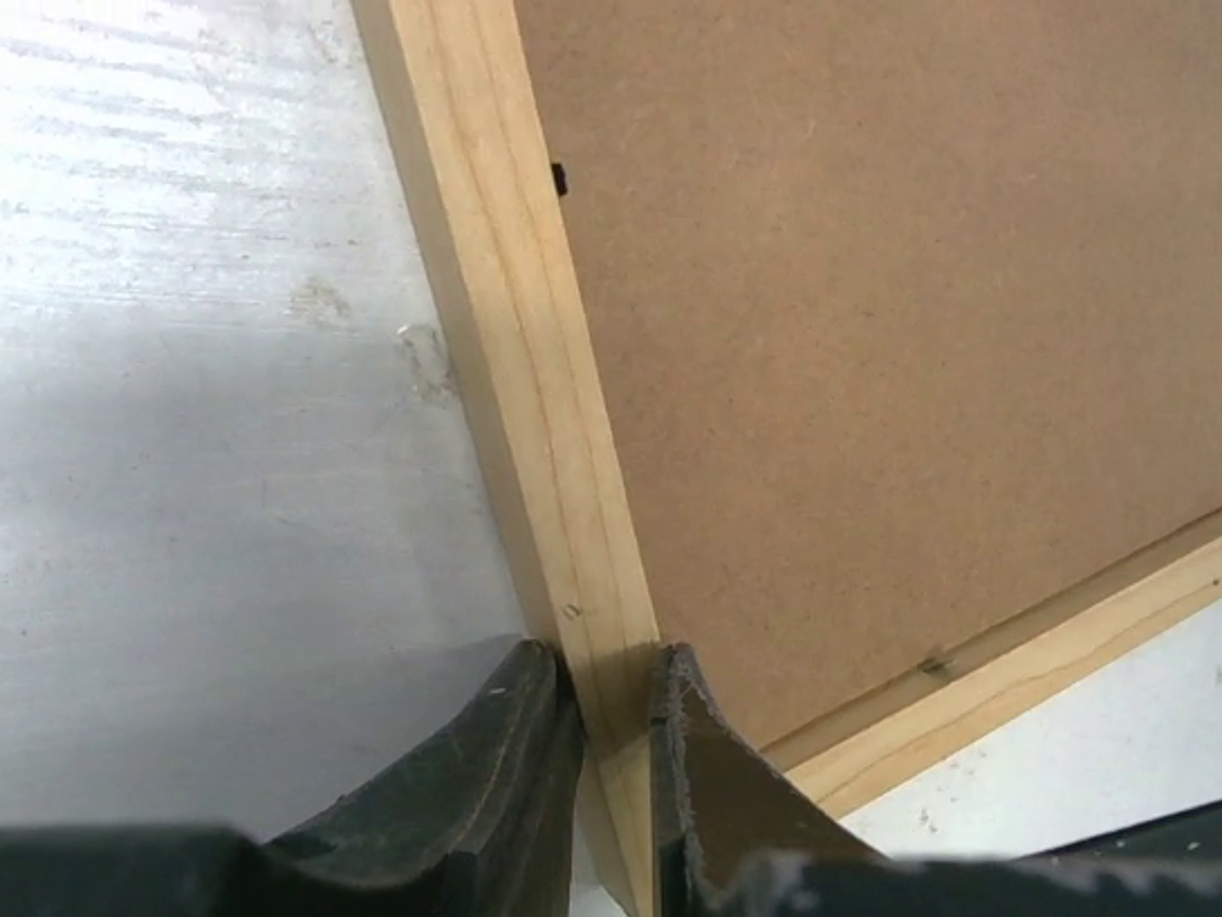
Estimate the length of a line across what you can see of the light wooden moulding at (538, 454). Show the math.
Real size ≈ 1.9 cm
Endpoints: (483, 469), (613, 434)
Size in the image = √((613 - 483)² + (469 - 434)²) = 135 px
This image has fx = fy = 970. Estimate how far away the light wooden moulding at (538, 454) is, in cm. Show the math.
Distance from the camera = focal length × real size / size in the image = 970 × 1.9 / 135 = 13.7 cm
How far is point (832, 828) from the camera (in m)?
0.080
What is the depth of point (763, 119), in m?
0.150
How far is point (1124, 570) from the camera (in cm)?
21.5
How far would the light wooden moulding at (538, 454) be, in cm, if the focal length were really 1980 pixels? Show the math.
Distance from the camera = focal length × real size / size in the image = 1980 × 1.9 / 135 = 27.9 cm
